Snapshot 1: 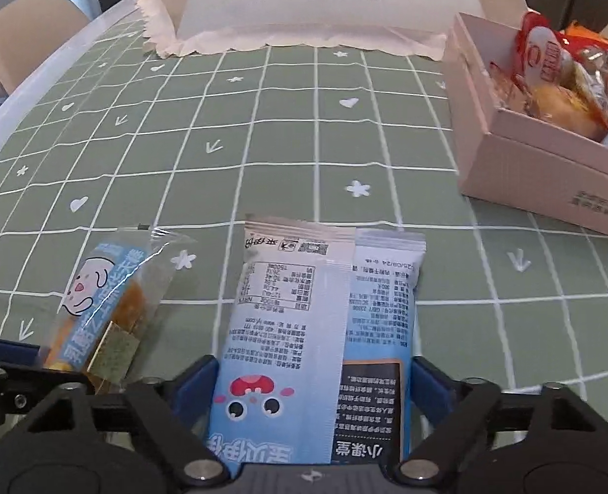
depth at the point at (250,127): 26.7 cm
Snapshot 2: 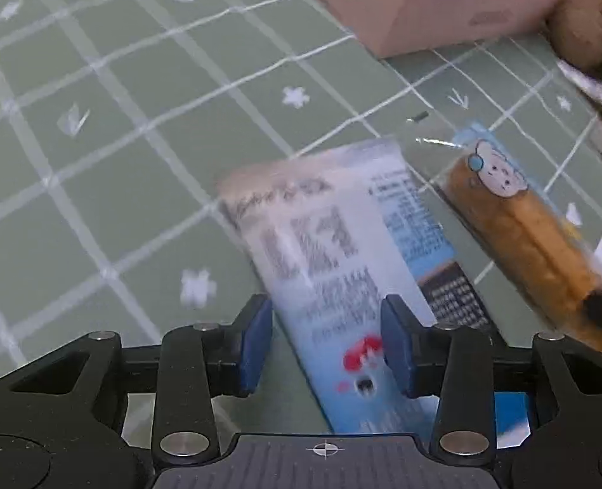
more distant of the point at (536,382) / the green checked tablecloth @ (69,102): the green checked tablecloth @ (69,102)
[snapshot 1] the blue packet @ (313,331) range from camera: 14.7 cm
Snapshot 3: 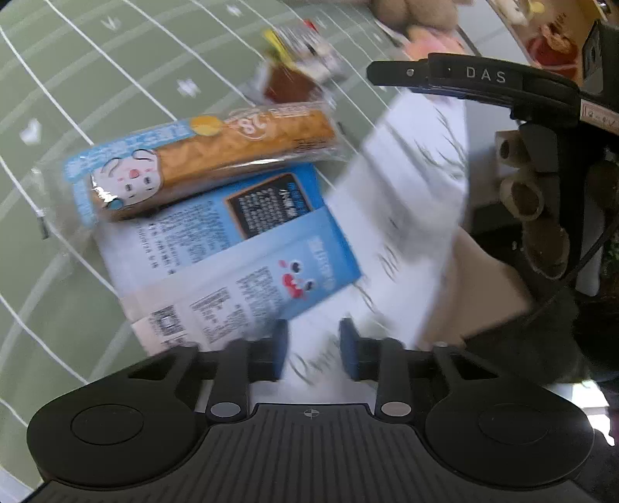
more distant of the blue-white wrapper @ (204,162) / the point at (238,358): the blue-white wrapper @ (204,162)
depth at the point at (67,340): 10.2 cm
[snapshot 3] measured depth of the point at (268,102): 19.2 cm
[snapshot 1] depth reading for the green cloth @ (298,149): 24.9 cm
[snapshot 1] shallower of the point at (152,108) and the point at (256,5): the point at (152,108)
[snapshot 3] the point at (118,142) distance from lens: 10.3 cm
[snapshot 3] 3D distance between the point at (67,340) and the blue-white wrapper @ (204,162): 11.5 cm
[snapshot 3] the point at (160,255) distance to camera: 13.3 cm
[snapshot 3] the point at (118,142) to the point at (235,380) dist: 11.3 cm
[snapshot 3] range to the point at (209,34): 17.4 cm
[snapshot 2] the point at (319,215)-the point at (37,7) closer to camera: the point at (319,215)
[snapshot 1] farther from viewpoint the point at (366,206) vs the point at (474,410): the point at (366,206)
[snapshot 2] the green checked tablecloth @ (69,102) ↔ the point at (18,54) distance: 5.0 cm
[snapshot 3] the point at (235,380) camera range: 7.4 cm
